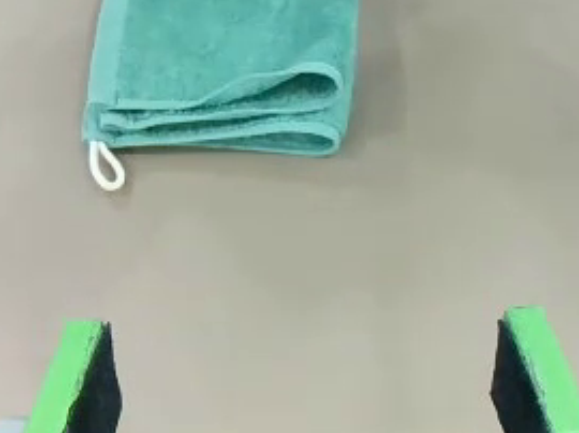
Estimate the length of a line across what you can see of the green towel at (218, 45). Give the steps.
Physical size ≈ 18.0 cm
Edges: (96, 39), (355, 52)
Size in pixels = √((355 − 96)² + (52 − 39)²) = 259 px
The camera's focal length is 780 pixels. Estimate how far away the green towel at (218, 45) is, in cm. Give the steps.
Distance = focal length × physical size / size in pixels = 780 × 18.0 / 259 = 54.2 cm
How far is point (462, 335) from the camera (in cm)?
40.9
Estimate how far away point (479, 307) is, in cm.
41.7
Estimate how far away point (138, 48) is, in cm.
52.4
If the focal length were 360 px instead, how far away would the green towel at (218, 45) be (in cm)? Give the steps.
Distance = focal length × physical size / size in pixels = 360 × 18.0 / 259 = 25.0 cm
